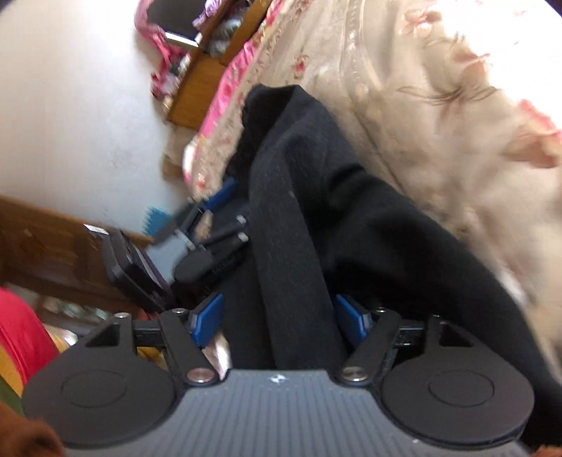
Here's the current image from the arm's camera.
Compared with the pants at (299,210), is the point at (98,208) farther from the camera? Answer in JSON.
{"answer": true}
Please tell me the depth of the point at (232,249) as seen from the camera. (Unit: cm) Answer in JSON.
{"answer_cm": 26}
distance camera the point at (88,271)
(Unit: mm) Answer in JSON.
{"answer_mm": 1516}
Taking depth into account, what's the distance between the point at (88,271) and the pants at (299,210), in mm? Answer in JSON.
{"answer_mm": 1950}
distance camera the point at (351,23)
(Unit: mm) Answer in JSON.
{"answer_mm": 209}
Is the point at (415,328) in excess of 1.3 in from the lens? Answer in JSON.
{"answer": true}
